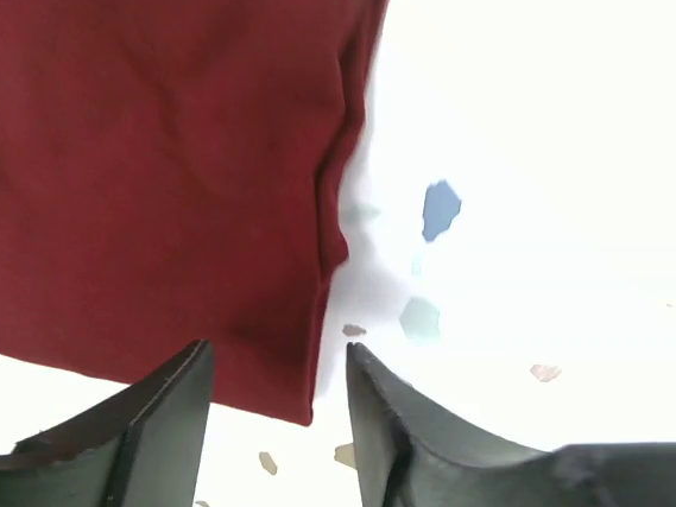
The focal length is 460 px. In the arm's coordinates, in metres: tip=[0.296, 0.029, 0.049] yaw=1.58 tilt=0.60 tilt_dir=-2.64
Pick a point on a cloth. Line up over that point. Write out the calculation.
Cloth: pixel (133, 151)
Going straight down, the gripper lands at: (304, 316)
Error right in the picture ≈ -0.064 m
Error up in the picture ≈ 0.060 m
Picture right, in the arm's axes = (cos(yaw), sin(yaw)) = (cos(1.58), sin(1.58)) = (-0.009, 1.000)
Picture up, in the arm's axes = (-sin(yaw), cos(yaw)) = (-1.000, -0.009)
Move = error right · picture right + error up · picture up = -0.064 · (-0.009, 1.000) + 0.060 · (-1.000, -0.009) = (-0.059, -0.065) m
New position = tip + move = (0.296, 0.029) + (-0.059, -0.065) = (0.237, -0.036) m
Length of the move = √((-0.059)² + (-0.065)²) = 0.088 m
Lined up already (within 0.02 m)? 0.088 ≥ 0.02, so no
